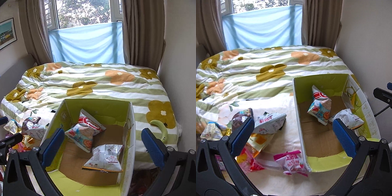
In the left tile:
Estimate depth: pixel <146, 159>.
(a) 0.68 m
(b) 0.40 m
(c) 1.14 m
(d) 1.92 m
b
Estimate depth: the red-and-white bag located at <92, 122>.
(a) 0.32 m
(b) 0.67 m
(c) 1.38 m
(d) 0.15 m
a
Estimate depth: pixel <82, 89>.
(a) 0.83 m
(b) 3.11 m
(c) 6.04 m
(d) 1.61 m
a
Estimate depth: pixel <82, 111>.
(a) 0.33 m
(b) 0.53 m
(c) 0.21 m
a
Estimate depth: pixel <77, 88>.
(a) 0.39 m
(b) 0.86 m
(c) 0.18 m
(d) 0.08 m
b
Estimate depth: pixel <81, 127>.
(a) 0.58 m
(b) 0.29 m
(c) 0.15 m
b
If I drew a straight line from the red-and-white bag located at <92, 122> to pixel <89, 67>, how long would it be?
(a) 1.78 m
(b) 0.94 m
b
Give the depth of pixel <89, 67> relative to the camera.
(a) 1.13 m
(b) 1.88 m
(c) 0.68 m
a
